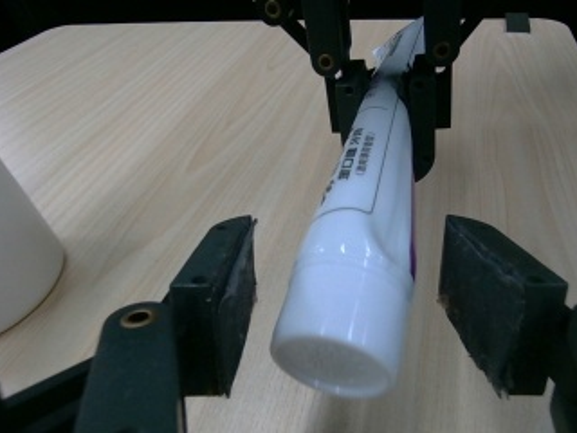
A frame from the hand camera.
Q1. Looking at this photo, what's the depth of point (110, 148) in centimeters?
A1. 28.2 cm

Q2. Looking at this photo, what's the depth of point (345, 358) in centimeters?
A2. 7.3 cm

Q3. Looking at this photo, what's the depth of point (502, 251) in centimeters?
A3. 7.4 cm

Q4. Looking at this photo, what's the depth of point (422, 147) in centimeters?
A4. 13.8 cm

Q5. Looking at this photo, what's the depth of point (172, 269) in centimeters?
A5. 19.2 cm

